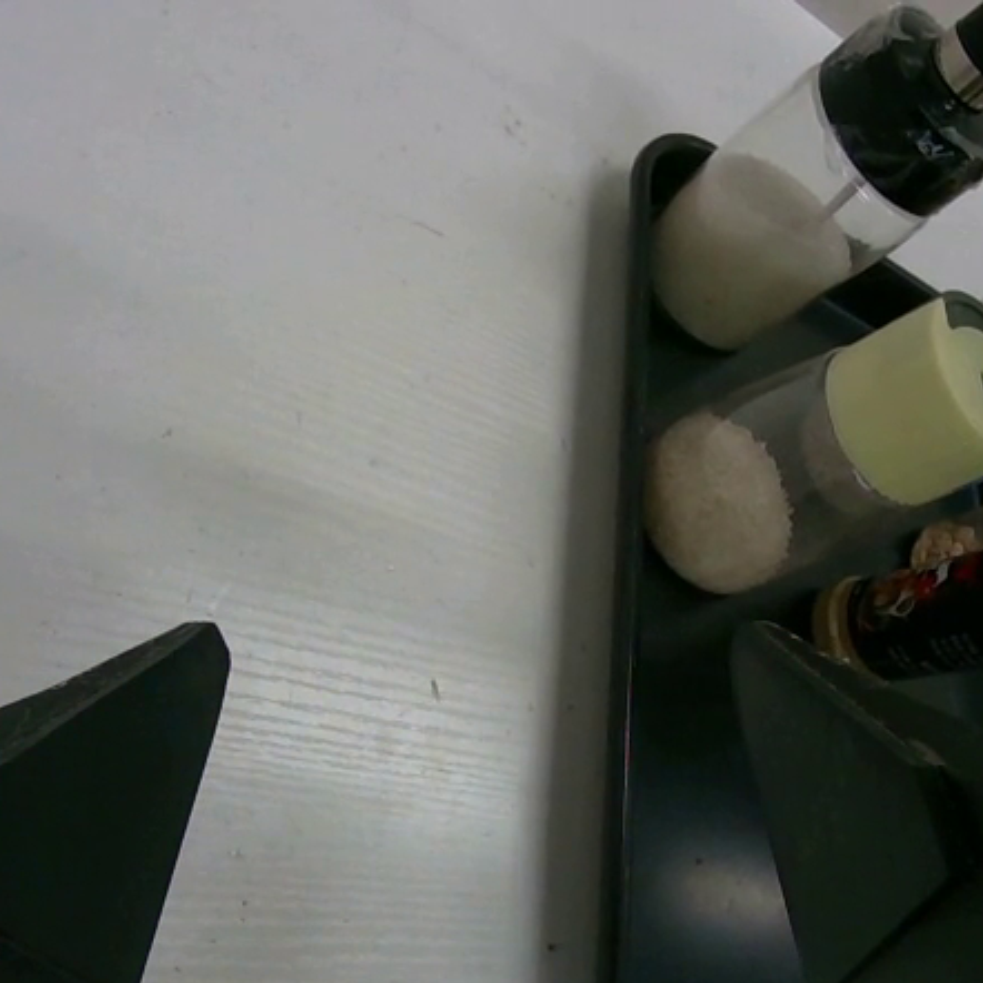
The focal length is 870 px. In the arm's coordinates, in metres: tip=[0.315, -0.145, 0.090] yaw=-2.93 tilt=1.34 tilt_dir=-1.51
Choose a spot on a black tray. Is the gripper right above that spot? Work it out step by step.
Black tray: pixel (699, 977)
Going straight down, the gripper lands at: (309, 724)
Offset right in the image ≈ 0.120 m
Offset up in the image ≈ -0.059 m
Image right, in the arm's axes = (cos(yaw), sin(yaw)) = (cos(-2.93), sin(-2.93)) = (-0.978, -0.210)
Image up, in the arm's axes = (-sin(yaw), cos(yaw)) = (0.210, -0.978)
Move = offset right · image right + offset up · image up = 0.120 · (-0.978, -0.210) + (-0.059) · (0.210, -0.978) = (-0.130, 0.033) m
Goal = tip + move = (0.315, -0.145) + (-0.130, 0.033) = (0.185, -0.112) m
Length of the move = √((-0.130)² + 0.033²) = 0.134 m
Lined up (within 0.02 m)? 0.134 ≥ 0.02, so no
